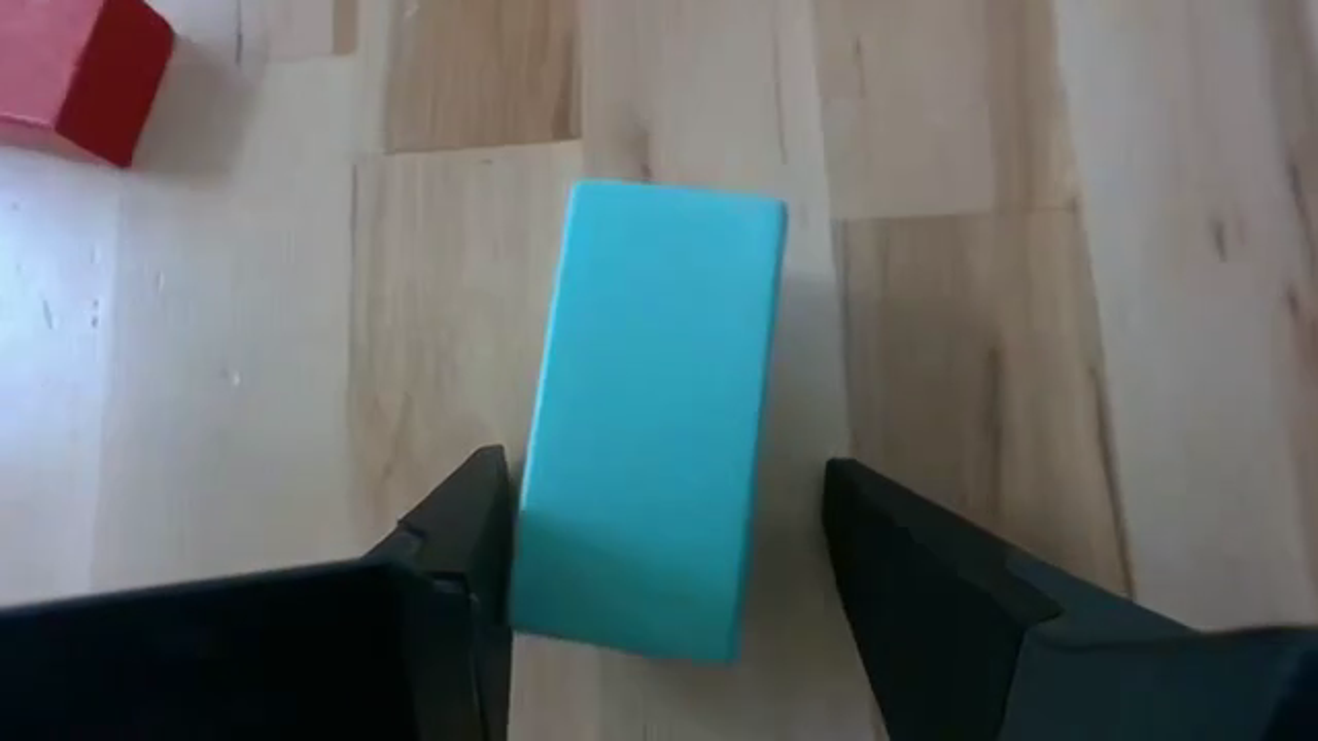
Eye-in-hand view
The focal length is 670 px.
Q: Someone behind the camera is looking at the teal bar block seen at (639, 482). Which way should they turn their head to see the red block seen at (85, 48), right or left?
A: Left
Q: In the horizontal range covered by the red block seen at (85, 48) and the teal bar block seen at (639, 482), is the red block seen at (85, 48) at the left or right end?
A: Left
